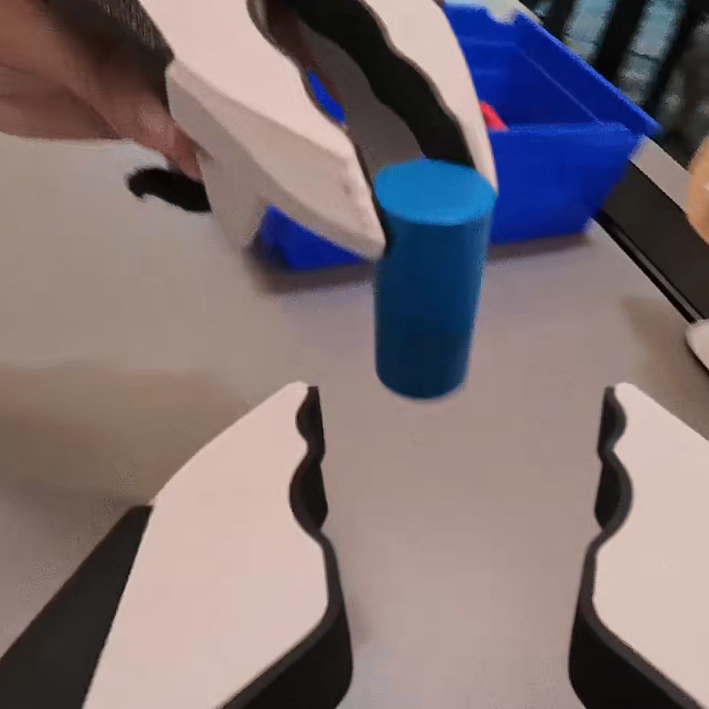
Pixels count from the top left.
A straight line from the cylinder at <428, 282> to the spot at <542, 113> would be 467 millimetres long.
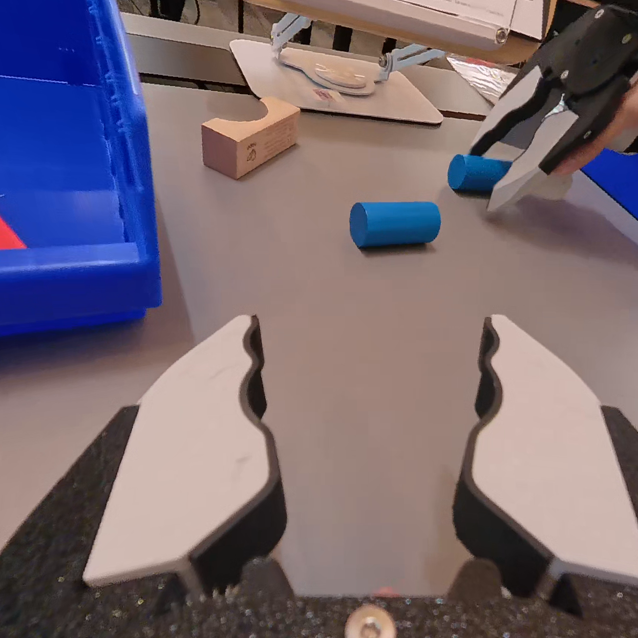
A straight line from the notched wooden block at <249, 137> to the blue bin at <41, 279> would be 197 millimetres long.
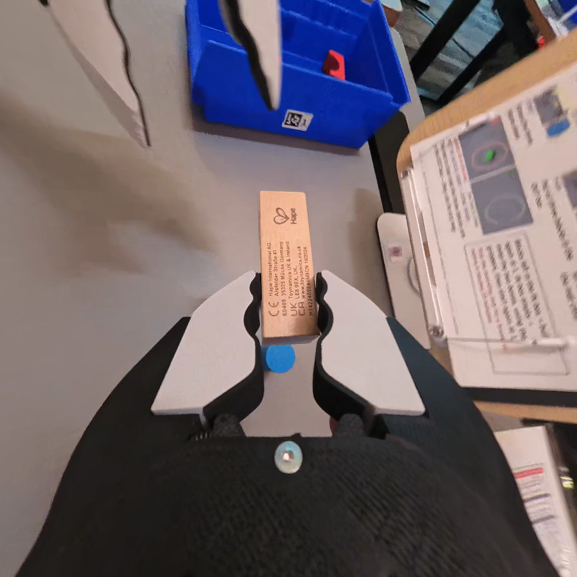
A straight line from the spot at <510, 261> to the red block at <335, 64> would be 443 millimetres long.
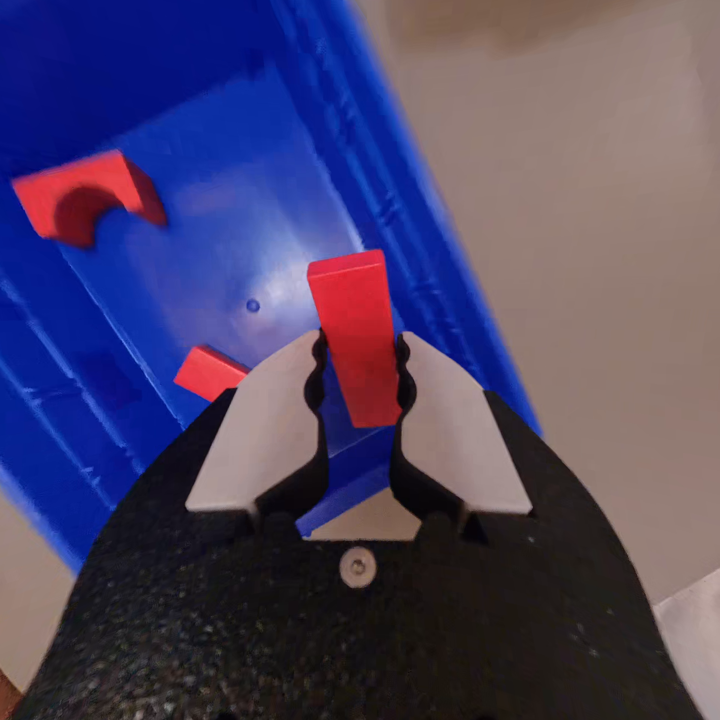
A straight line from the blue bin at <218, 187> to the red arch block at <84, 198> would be 77 millimetres long.
